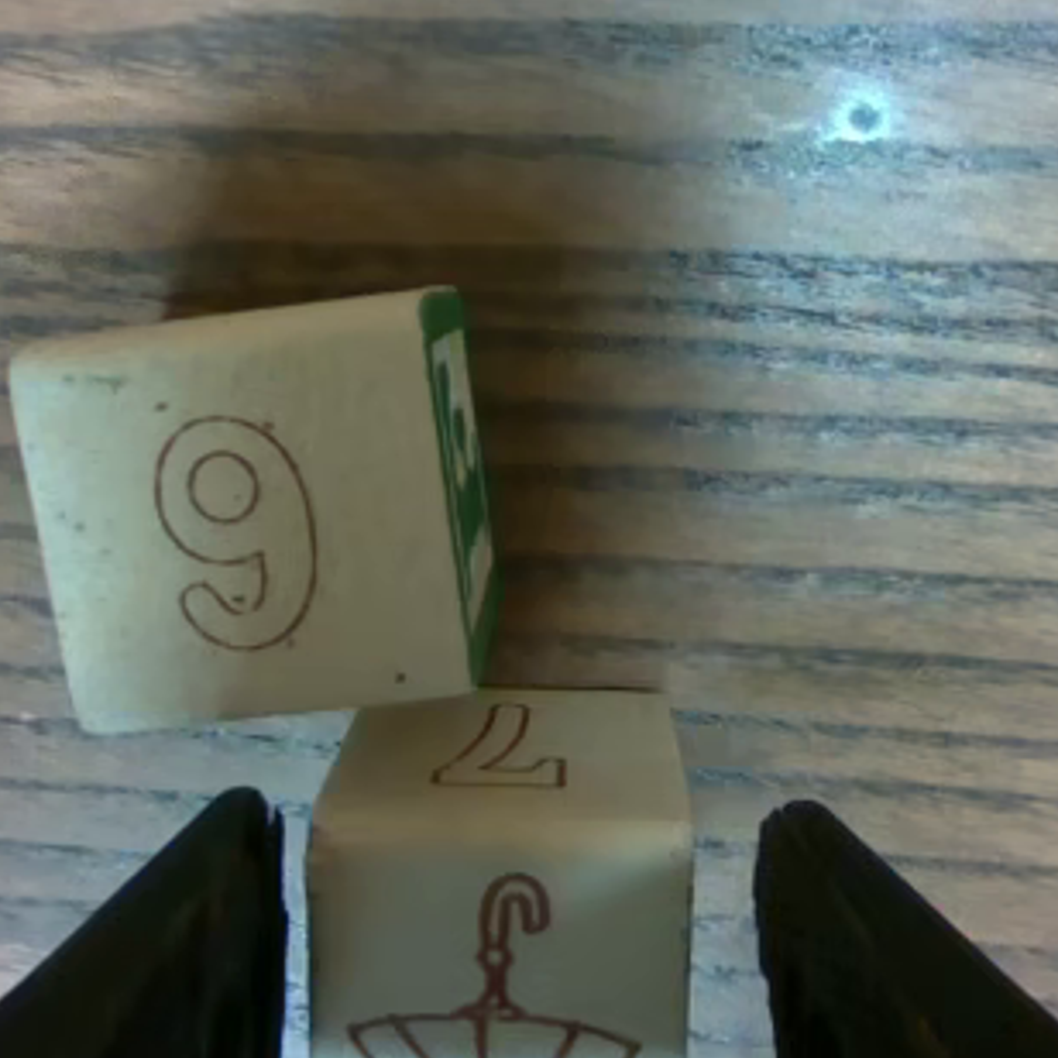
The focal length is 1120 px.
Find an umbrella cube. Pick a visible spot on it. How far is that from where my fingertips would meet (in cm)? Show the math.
Where the fingertips would meet: at (547, 854), depth ≈ 9.5 cm
Umbrella cube: at (503, 808), depth ≈ 8.6 cm
Forward = object depth - fingertip depth = 8.6 - 9.5 = -0.9 cm
Right of the fingertips ≈ -0.3 cm
Down from the fingertips ≈ -0.7 cm
Total distance = √(forward² + right² + down²) = √((-0.9)² + (-0.3)² + (-0.7)²) = 1.2 cm
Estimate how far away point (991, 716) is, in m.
0.115
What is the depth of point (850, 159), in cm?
10.7
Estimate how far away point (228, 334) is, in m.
0.079
